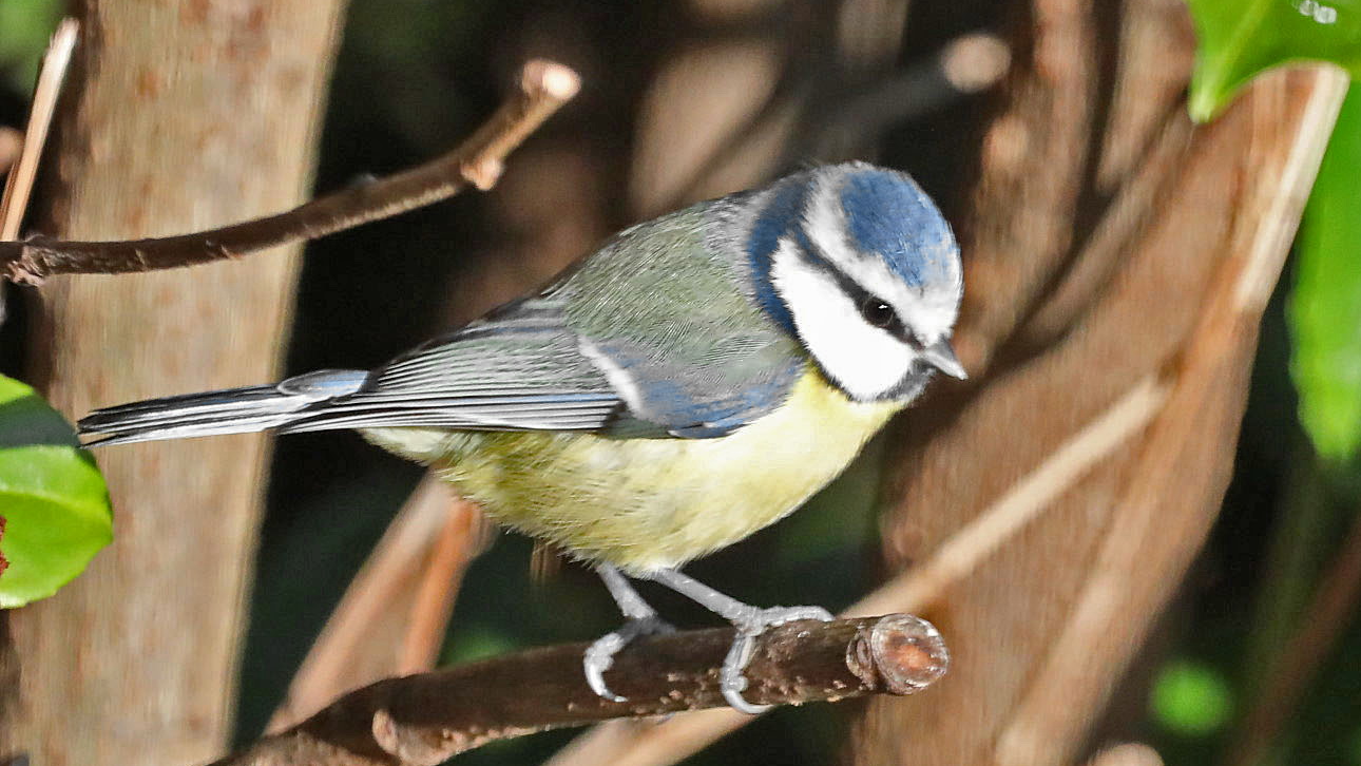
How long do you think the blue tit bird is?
I'd say 10.6 cm.
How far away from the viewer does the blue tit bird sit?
Its depth is about 29.0 cm.
